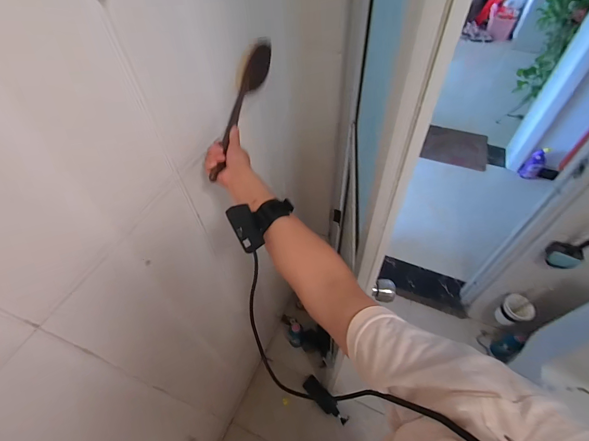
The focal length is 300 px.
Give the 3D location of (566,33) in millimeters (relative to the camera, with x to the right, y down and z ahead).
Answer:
(1793, -1236, 2001)

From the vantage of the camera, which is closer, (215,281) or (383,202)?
(383,202)

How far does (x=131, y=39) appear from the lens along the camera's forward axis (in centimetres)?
40.1

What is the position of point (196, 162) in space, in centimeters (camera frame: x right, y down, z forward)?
(-18.7, -11.1, 58.4)

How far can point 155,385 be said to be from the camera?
0.678m

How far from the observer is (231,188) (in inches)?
20.06

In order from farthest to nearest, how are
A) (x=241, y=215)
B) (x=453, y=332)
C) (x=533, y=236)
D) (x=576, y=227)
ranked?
1. (x=453, y=332)
2. (x=533, y=236)
3. (x=576, y=227)
4. (x=241, y=215)

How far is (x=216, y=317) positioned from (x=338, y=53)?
2.763 ft

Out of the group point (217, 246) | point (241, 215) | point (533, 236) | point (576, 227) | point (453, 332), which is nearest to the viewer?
point (241, 215)

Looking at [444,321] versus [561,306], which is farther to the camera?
[444,321]

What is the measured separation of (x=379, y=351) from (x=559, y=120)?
8.104 feet

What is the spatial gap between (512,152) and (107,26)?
107.08 inches

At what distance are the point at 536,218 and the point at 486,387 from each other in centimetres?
112.1

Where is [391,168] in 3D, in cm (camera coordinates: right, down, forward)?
(10.6, -5.8, 33.3)

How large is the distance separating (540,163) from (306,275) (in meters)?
2.426

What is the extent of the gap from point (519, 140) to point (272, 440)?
2.467m

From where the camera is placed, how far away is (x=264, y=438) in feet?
4.126

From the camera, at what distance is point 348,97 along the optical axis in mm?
976

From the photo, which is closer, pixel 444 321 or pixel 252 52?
pixel 252 52

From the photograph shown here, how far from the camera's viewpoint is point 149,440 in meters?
0.746

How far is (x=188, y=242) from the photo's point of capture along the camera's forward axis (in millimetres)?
640

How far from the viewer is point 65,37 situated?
0.332 metres

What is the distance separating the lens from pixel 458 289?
162.6cm
